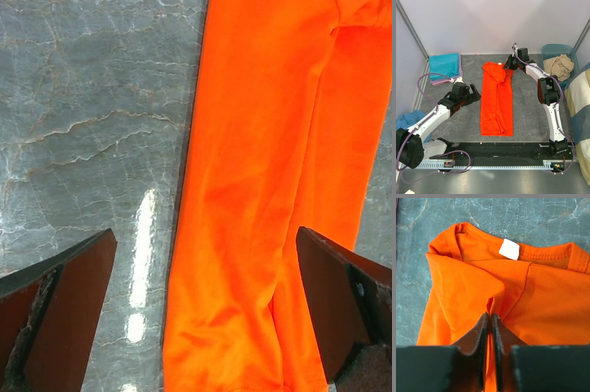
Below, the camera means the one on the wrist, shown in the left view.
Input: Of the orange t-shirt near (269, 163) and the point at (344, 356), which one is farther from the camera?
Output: orange t-shirt near (269, 163)
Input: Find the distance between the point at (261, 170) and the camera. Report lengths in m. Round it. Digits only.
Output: 0.27
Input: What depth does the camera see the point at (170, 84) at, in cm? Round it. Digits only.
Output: 24
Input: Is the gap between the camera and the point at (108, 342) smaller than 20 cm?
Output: no
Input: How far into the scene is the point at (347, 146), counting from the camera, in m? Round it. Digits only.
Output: 0.31
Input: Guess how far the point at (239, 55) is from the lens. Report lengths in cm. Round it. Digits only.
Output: 25
